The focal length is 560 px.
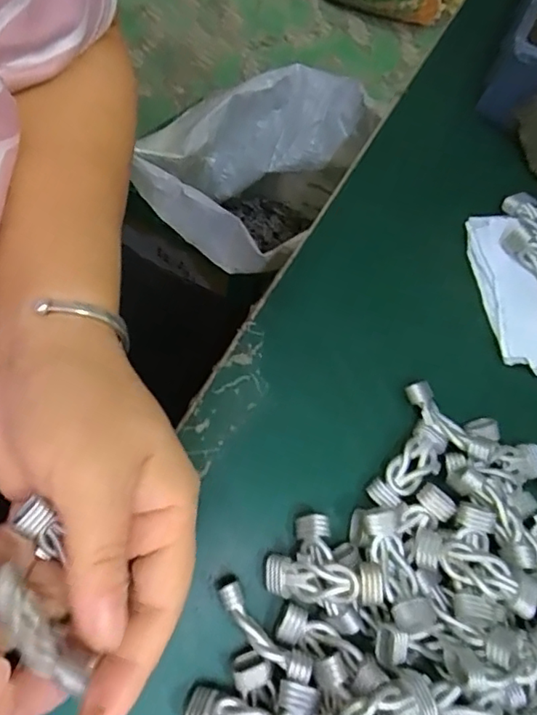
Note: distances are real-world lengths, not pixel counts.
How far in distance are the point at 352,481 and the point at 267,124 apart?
44.9 cm

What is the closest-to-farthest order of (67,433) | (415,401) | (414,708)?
(67,433) → (414,708) → (415,401)

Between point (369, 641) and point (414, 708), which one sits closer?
point (414, 708)

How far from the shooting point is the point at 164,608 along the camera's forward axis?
0.187 meters

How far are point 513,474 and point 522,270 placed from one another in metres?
0.100

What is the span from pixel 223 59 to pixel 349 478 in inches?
49.67

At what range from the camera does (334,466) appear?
252mm

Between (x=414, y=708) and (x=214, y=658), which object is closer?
(x=414, y=708)

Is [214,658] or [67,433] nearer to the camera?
[67,433]

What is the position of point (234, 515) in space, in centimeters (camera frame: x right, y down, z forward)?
(-1.5, 6.7, 24.2)

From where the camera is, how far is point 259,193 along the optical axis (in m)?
0.830

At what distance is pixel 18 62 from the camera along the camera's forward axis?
21.5cm

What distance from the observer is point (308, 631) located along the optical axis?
226 millimetres

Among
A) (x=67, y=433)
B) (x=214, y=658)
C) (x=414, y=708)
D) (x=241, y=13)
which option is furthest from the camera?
(x=241, y=13)

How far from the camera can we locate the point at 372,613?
0.236 meters

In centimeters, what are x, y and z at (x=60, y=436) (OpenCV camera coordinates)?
(-6.6, 2.5, 17.6)

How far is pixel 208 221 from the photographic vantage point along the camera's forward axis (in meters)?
0.448

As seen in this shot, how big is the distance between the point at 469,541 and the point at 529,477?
0.046 m

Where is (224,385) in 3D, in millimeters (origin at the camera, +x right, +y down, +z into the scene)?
(-21, 13, 255)

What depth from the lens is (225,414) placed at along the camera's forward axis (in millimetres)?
252

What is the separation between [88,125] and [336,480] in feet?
0.641

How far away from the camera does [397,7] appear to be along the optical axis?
49.75 inches
